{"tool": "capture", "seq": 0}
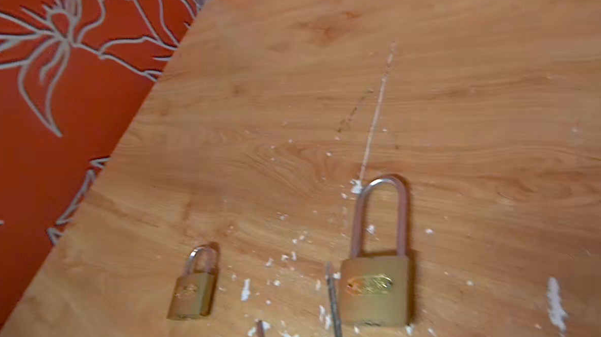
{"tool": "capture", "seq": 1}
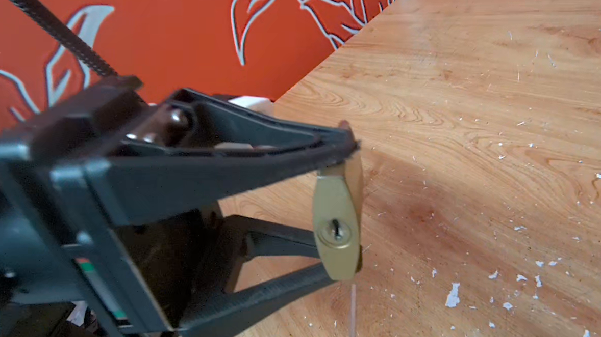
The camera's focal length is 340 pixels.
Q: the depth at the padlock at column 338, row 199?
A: 125 mm
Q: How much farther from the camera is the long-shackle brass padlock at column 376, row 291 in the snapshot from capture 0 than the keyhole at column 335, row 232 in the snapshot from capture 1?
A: 113 mm
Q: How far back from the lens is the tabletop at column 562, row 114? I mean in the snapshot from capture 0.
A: 251 mm
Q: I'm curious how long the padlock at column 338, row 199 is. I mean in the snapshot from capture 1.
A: 47 mm
